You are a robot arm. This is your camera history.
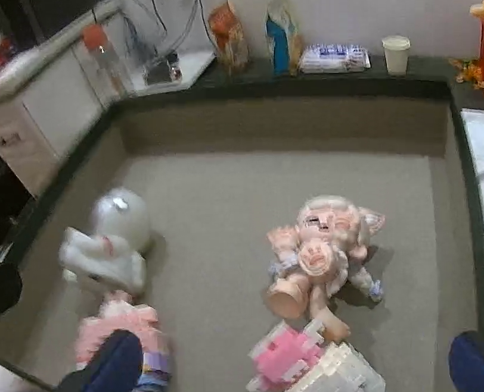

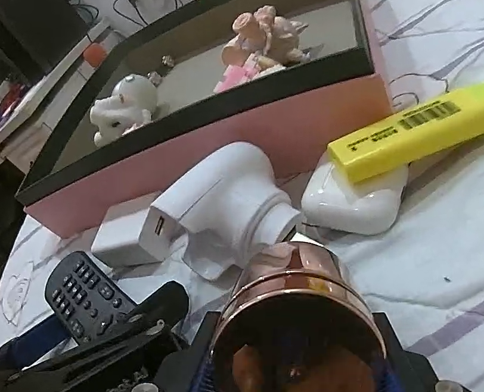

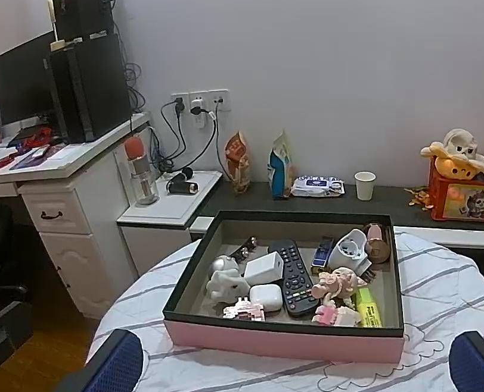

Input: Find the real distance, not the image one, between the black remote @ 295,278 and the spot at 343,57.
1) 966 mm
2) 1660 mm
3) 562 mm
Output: 1)
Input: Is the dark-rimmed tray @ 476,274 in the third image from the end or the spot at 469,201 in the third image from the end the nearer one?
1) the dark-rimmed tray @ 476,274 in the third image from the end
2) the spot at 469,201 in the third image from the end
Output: 1)
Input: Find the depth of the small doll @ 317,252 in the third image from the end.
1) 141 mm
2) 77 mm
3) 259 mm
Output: 1)
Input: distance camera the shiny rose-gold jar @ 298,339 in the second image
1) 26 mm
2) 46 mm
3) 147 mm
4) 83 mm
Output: 4)
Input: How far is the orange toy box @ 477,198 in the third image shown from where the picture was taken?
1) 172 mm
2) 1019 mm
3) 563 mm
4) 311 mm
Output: 2)
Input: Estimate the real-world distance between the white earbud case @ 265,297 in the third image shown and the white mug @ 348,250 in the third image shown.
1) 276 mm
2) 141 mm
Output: 2)
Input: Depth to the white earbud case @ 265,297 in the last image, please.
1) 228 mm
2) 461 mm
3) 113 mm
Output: 2)
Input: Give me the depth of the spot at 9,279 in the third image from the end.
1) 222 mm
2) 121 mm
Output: 2)
